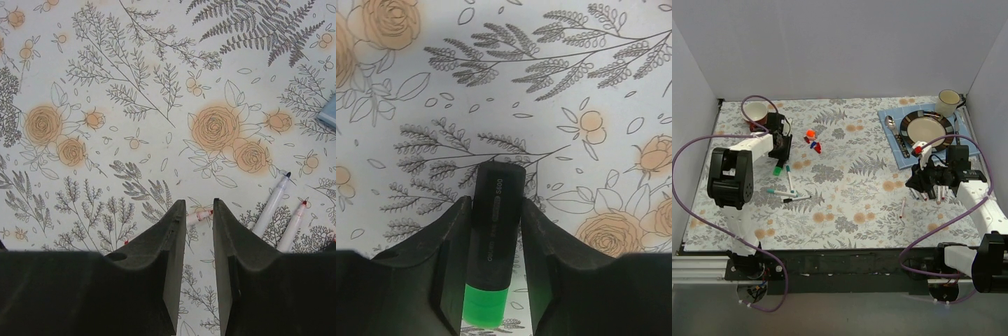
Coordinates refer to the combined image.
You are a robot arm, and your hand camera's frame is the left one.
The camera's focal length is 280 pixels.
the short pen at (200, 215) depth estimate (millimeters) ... 238
